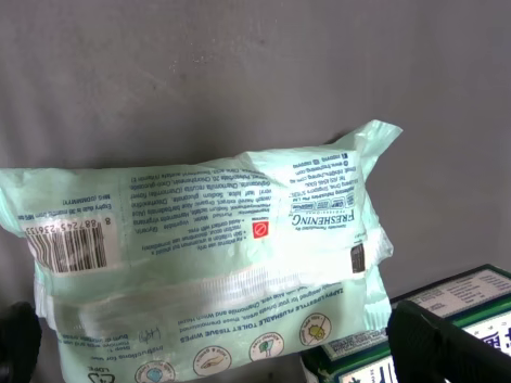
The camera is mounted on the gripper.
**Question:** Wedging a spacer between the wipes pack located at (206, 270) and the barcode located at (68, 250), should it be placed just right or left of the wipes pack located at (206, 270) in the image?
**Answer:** left

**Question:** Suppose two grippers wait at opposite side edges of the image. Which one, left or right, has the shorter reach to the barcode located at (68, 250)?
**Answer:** left

